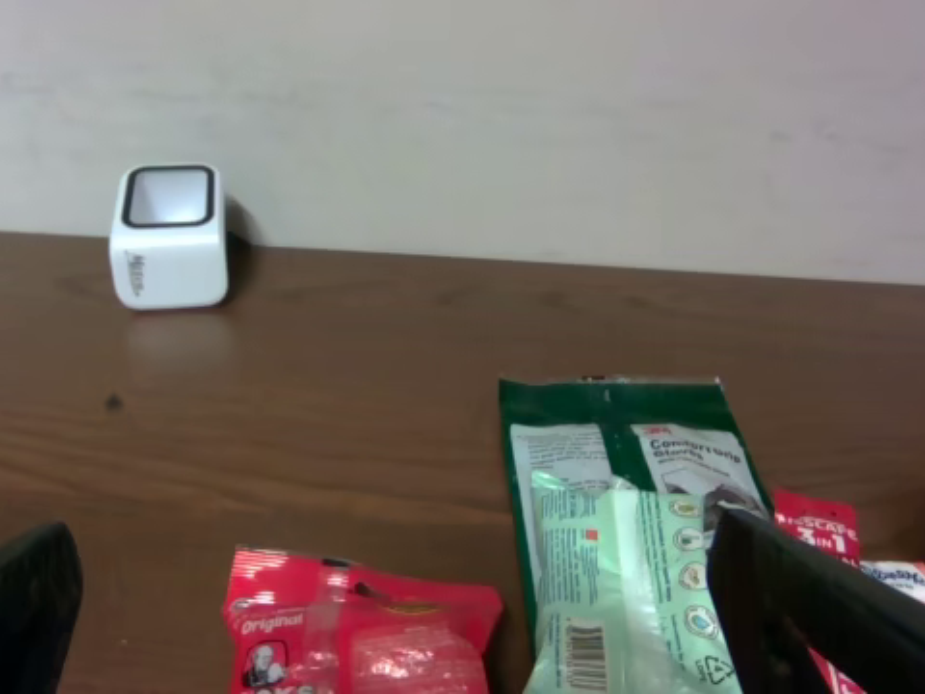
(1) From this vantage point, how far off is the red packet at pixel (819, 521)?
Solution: From the look of it, the red packet at pixel (819, 521) is 27.4 cm from the camera.
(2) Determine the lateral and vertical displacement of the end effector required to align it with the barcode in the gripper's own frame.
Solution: To aim the arm at the barcode, jog it 7.6 cm to the right and 12.8 cm down.
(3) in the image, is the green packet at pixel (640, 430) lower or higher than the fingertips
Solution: The green packet at pixel (640, 430) is higher in the image.
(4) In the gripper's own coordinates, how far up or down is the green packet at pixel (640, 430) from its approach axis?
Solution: In the end effector's frame, the vertical correction needed to align with the green packet at pixel (640, 430) is 12.2 cm down.
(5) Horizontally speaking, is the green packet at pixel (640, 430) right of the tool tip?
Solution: yes
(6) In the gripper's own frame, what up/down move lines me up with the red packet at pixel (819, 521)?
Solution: In the gripper's own frame, the vertical correction needed to align with the red packet at pixel (819, 521) is 11.4 cm down.
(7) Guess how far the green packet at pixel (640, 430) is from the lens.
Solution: In this image, the depth of the green packet at pixel (640, 430) is roughly 35.7 cm.
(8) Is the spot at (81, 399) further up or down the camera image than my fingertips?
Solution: In the camera image, the spot at (81, 399) appears further up.
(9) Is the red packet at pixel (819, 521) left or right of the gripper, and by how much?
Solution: The lateral shift required before the jaws line up with the red packet at pixel (819, 521) is 19.2 cm to the right.
